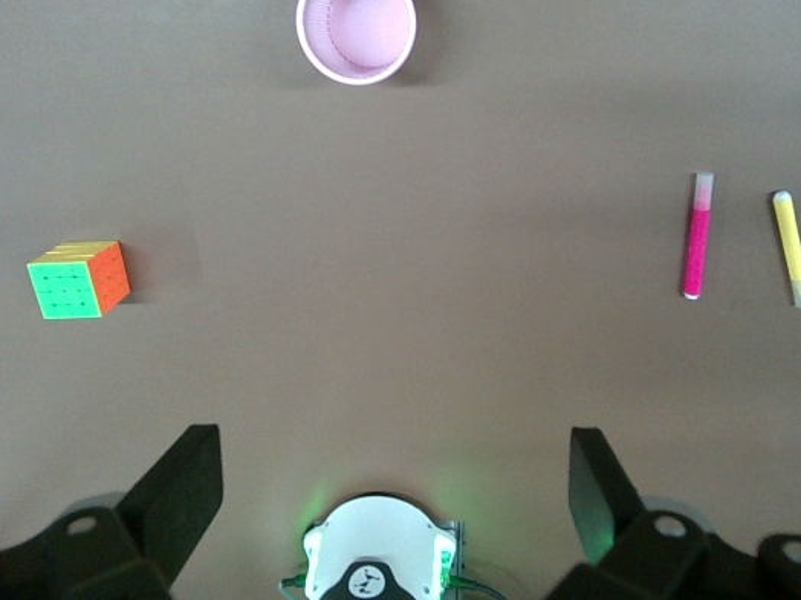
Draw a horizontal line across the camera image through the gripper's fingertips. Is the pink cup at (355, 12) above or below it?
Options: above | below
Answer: above
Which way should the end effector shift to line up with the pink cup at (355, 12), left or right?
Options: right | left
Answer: left
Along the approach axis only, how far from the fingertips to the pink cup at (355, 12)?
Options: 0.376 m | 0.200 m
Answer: 0.376 m
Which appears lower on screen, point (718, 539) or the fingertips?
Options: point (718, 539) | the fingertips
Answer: point (718, 539)
